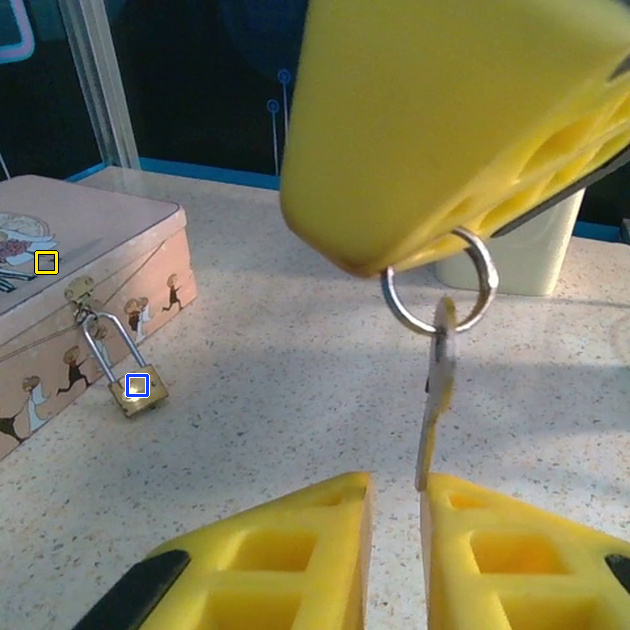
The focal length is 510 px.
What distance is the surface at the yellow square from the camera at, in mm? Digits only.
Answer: 336
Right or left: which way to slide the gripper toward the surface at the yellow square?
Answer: left
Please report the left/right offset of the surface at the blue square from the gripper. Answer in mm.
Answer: 173 to the left
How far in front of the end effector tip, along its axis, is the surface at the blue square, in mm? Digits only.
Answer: 209
